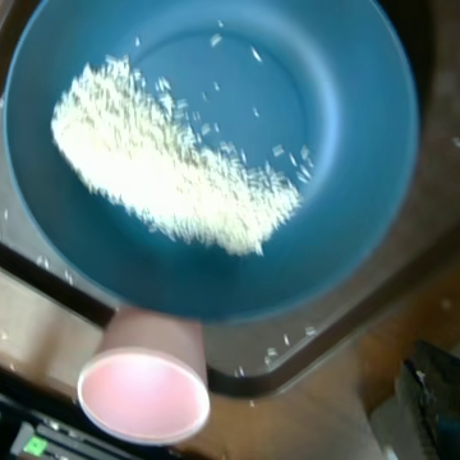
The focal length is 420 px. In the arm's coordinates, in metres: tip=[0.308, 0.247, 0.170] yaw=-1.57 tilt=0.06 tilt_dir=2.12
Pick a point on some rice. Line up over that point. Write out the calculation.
Rice: at (211, 202)
Spot straight below the gripper: (205, 159)
Error right in the picture ≈ 0.005 m
Error up in the picture ≈ -0.029 m
Picture right, in the arm's axes = (cos(yaw), sin(yaw)) = (cos(-1.57), sin(-1.57)) = (0.001, -1.000)
Picture up, in the arm's axes = (-sin(yaw), cos(yaw)) = (1.000, 0.001)
Move = error right × picture right + error up × picture up = 0.005 × (0.001, -1.000) + (-0.029) × (1.000, 0.001) = (-0.029, -0.005) m
Target = tip + move = (0.308, 0.247) + (-0.029, -0.005) = (0.279, 0.242) m
Distance to move = √((-0.029)² + (-0.005)²) = 0.029 m
Already lined up (within 0.02 m)? 0.029 ≥ 0.02, so no
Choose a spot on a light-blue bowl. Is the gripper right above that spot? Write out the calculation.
Light-blue bowl: at (327, 88)
Spot straight below the gripper: (205, 159)
Error right in the picture ≈ 0.066 m
Error up in the picture ≈ 0.042 m
Picture right, in the arm's axes = (cos(yaw), sin(yaw)) = (cos(-1.57), sin(-1.57)) = (0.001, -1.000)
Picture up, in the arm's axes = (-sin(yaw), cos(yaw)) = (1.000, 0.001)
Move = error right × picture right + error up × picture up = 0.066 × (0.001, -1.000) + 0.042 × (1.000, 0.001) = (0.042, -0.066) m
Target = tip + move = (0.308, 0.247) + (0.042, -0.066) = (0.350, 0.181) m
Distance to move = √(0.042² + (-0.066)²) = 0.078 m
Lined up (within 0.02 m)? 0.078 ≥ 0.02, so no
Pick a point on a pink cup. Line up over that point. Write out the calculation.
Pink cup: at (143, 377)
Spot straight below the gripper: (205, 159)
Error right in the picture ≈ -0.034 m
Error up in the picture ≈ -0.124 m
Picture right, in the arm's axes = (cos(yaw), sin(yaw)) = (cos(-1.57), sin(-1.57)) = (0.001, -1.000)
Picture up, in the arm's axes = (-sin(yaw), cos(yaw)) = (1.000, 0.001)
Move = error right × picture right + error up × picture up = -0.034 × (0.001, -1.000) + (-0.124) × (1.000, 0.001) = (-0.124, 0.034) m
Target = tip + move = (0.308, 0.247) + (-0.124, 0.034) = (0.184, 0.281) m
Distance to move = √((-0.124)² + 0.034²) = 0.129 m
Already lined up (within 0.02 m)? 0.129 ≥ 0.02, so no
